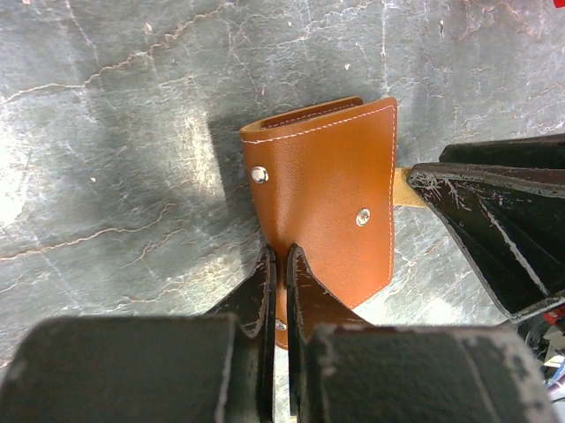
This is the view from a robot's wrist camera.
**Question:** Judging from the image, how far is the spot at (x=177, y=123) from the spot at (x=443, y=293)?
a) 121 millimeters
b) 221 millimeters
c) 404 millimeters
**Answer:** b) 221 millimeters

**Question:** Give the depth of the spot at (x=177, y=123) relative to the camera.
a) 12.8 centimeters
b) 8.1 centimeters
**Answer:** a) 12.8 centimeters

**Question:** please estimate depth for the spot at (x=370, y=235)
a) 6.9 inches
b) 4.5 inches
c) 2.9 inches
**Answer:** a) 6.9 inches

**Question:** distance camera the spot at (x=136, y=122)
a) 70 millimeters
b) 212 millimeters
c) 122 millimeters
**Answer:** c) 122 millimeters

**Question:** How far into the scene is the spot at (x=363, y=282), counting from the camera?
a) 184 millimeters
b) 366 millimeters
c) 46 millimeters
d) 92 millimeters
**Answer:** a) 184 millimeters

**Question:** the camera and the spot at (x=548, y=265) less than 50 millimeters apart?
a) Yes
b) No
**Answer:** b) No

